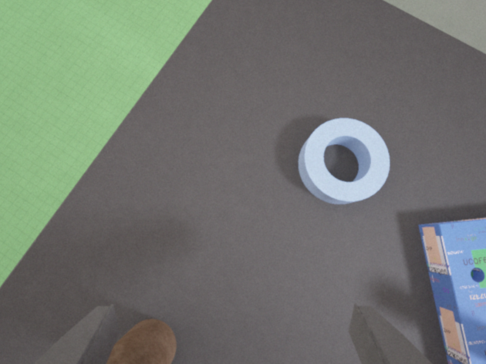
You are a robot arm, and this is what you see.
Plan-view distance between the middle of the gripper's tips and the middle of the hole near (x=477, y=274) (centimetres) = 15
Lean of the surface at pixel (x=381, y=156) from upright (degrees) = 90
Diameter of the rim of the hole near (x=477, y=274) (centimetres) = 1
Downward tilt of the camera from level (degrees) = 80
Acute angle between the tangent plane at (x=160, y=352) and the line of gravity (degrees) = 0
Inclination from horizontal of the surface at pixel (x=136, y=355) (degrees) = 90
